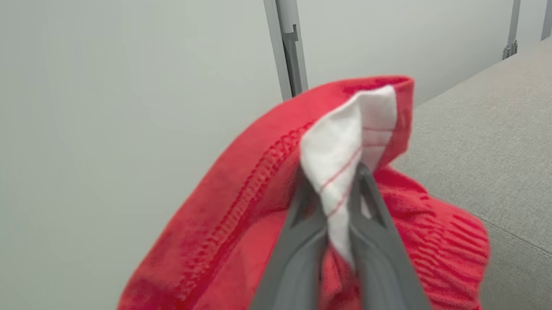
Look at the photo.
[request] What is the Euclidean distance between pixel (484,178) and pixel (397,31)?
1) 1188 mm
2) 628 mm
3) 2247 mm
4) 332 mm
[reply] 2)
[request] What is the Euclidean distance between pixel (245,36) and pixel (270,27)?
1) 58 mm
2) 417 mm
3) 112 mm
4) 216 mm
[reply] 1)
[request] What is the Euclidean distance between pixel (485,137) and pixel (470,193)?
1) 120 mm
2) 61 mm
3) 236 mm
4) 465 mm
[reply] 1)
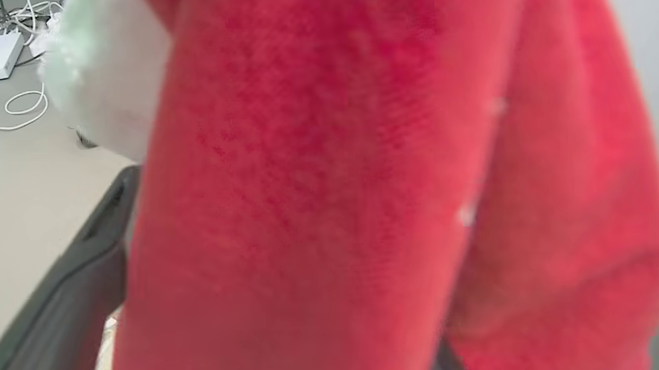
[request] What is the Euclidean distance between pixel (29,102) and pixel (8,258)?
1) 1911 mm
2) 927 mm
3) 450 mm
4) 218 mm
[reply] 3)
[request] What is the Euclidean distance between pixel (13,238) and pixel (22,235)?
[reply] 16 mm.
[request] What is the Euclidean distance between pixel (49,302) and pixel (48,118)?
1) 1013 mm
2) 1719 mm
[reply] 1)
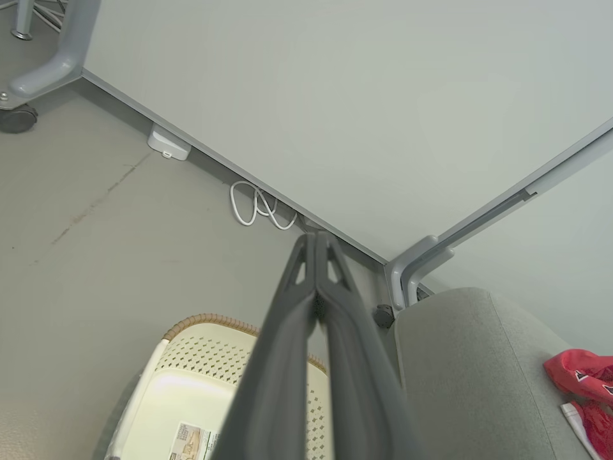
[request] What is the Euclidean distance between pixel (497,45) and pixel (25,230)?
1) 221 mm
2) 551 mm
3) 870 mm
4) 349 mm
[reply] 3)
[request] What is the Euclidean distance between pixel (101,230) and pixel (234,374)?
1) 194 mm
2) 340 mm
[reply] 2)
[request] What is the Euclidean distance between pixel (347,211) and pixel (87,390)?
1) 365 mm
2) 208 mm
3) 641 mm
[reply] 3)
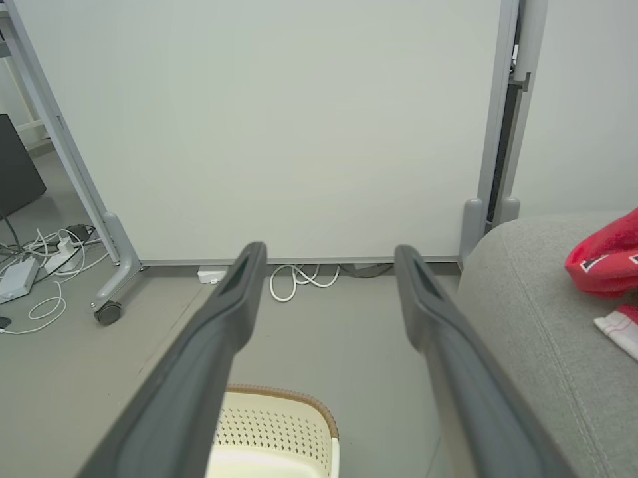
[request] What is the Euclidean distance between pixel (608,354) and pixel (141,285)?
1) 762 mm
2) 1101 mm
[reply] 2)
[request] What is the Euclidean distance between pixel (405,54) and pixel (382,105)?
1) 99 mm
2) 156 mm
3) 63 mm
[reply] 1)
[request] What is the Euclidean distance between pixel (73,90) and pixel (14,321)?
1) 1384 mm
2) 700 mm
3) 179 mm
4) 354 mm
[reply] 2)
